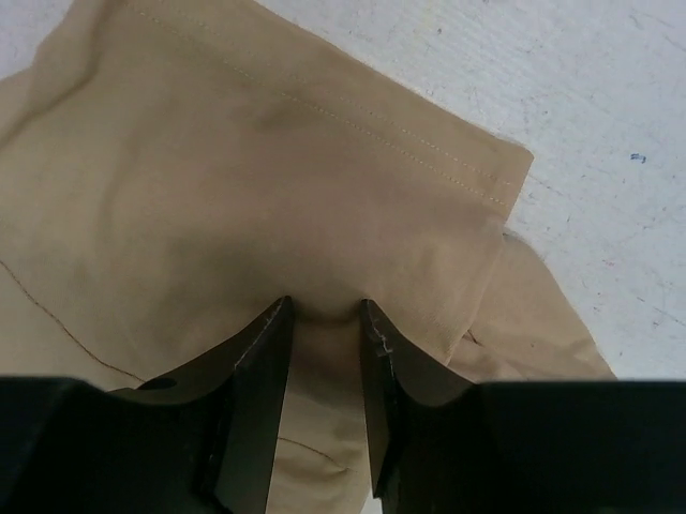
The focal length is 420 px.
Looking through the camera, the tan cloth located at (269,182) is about 6.2 inches away.
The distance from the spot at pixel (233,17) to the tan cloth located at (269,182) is 2.4 inches.
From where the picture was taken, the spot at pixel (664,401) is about 1.3 inches away.
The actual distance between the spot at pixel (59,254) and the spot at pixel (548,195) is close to 7.6 inches.
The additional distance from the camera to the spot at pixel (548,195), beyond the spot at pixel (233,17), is 0.9 inches.
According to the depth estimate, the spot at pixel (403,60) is 6.1 inches from the camera.
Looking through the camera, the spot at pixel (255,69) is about 6.0 inches away.
